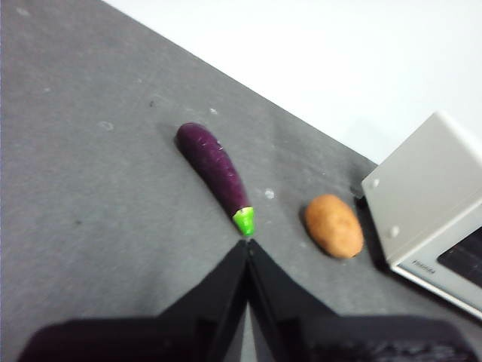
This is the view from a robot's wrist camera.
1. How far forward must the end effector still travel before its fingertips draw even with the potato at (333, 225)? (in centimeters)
28.3 centimeters
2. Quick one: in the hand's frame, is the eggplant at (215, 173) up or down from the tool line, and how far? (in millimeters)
62 millimeters down
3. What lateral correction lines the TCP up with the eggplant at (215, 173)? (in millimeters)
39 millimeters left
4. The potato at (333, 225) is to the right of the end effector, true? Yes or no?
yes
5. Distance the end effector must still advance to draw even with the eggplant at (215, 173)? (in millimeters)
278 millimeters
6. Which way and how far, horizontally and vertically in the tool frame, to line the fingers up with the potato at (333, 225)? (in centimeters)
10.9 centimeters right, then 13.3 centimeters down
